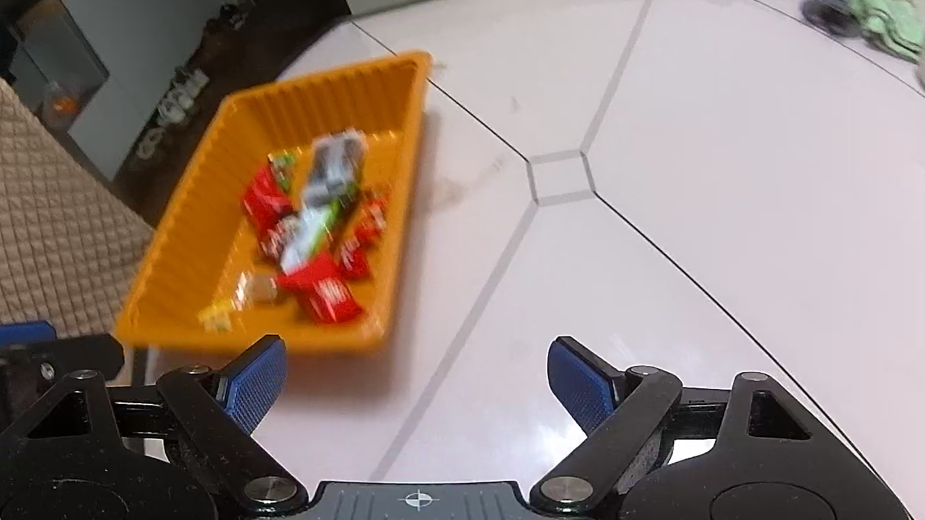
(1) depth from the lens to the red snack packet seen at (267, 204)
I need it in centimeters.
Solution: About 40.6 centimeters.
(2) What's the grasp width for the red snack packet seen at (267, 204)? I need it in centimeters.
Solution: About 3.5 centimeters.
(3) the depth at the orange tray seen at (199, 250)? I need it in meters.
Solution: About 0.395 meters.
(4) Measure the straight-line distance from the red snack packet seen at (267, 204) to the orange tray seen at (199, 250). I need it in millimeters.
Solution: About 70 millimeters.
